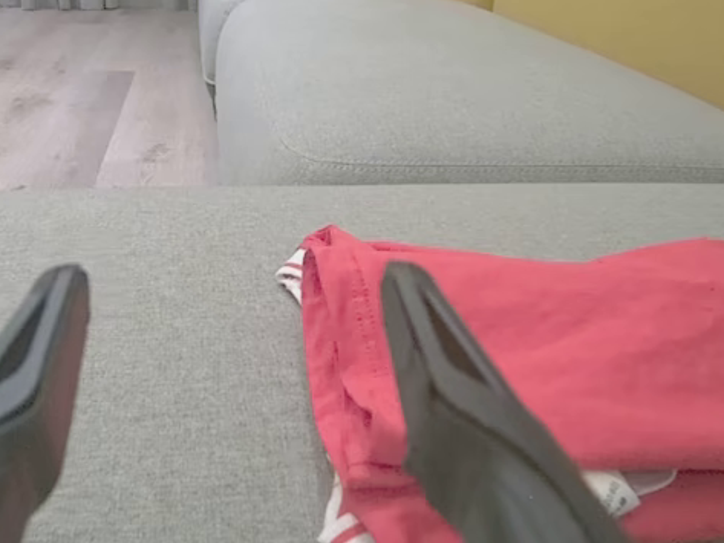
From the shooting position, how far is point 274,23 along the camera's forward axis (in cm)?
120.2

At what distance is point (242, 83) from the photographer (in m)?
1.027

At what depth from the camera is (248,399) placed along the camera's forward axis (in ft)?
0.917

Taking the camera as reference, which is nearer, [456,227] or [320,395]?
[320,395]

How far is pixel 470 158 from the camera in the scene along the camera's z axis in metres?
0.708

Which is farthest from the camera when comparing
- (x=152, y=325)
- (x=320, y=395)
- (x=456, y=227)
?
(x=456, y=227)

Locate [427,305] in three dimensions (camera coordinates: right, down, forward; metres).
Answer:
(0.008, 0.004, 0.097)

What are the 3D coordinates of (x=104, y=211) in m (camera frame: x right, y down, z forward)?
(-0.153, -0.035, 0.429)

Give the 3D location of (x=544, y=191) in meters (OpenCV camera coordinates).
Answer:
(0.118, -0.054, 0.523)

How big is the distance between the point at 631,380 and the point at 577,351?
1.9 centimetres

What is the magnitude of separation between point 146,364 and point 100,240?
0.123 meters

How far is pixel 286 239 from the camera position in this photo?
0.406 metres

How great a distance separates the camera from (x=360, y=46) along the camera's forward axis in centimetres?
99.5

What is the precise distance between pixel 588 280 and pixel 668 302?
2.7 cm

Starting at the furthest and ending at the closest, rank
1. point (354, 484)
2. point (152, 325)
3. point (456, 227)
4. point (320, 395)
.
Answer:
1. point (456, 227)
2. point (152, 325)
3. point (320, 395)
4. point (354, 484)

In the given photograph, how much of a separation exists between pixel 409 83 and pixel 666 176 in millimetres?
272

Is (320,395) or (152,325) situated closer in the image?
(320,395)

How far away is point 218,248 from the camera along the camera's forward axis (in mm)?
388

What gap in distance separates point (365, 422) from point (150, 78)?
7.168ft

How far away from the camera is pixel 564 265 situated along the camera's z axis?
30.8 centimetres

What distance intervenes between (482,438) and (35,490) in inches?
1.88

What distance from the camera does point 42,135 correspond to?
1659mm
